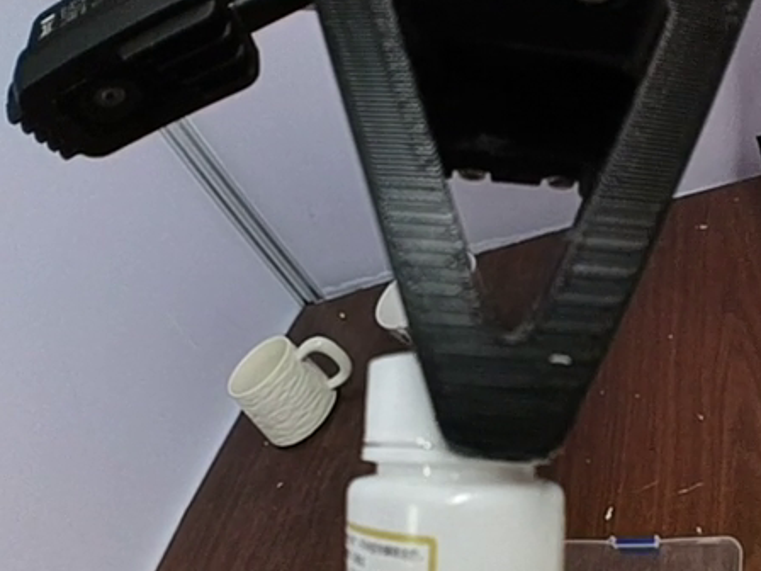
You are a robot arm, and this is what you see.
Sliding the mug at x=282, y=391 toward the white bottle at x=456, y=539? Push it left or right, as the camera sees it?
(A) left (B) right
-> B
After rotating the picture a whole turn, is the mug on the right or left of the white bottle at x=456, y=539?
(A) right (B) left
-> B
